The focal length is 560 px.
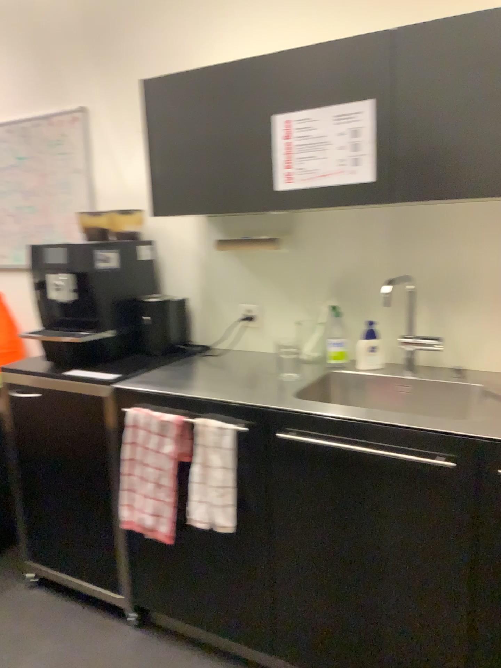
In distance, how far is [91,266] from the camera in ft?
6.84

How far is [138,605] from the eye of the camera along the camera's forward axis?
78.0 inches

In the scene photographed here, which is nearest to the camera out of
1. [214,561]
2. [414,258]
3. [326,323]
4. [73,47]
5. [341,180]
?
[341,180]

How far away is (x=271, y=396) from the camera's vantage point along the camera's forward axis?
64.6 inches

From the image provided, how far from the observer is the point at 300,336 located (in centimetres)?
213

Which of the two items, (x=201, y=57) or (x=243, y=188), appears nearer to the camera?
(x=243, y=188)

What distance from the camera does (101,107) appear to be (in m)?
2.40

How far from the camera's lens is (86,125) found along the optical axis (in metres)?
2.46

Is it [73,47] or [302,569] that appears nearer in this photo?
[302,569]

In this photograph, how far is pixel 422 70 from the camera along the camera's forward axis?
144 cm

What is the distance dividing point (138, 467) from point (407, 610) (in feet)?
2.89

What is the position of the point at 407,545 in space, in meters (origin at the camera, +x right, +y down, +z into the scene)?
(0.40, 0.55, 1.41)

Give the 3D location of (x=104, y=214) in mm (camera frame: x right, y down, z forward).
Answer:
(-611, -475, 2357)

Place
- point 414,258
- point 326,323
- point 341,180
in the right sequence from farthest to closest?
1. point 326,323
2. point 414,258
3. point 341,180

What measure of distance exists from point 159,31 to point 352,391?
1.55 metres

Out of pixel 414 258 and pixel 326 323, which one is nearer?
pixel 414 258

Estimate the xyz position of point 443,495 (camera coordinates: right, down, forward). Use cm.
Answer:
(47, 41, 134)

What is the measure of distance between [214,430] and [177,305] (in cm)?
72

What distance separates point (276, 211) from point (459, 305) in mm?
714

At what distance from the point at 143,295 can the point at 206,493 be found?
0.85 m

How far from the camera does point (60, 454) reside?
202 centimetres

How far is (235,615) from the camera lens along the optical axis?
5.68 ft

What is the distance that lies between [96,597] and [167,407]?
909 millimetres
